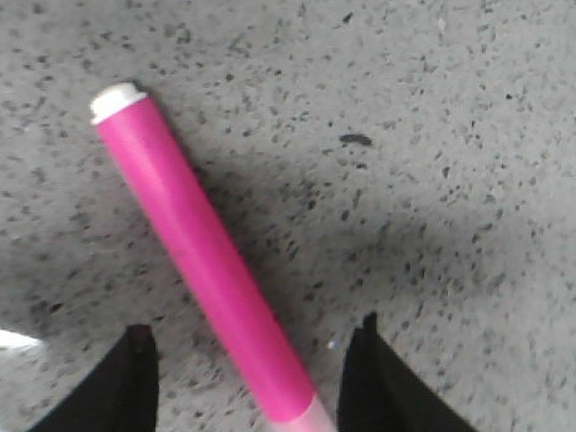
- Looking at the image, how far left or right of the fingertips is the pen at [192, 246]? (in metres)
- 0.015 metres left
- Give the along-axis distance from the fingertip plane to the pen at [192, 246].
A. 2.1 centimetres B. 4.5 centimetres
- B.
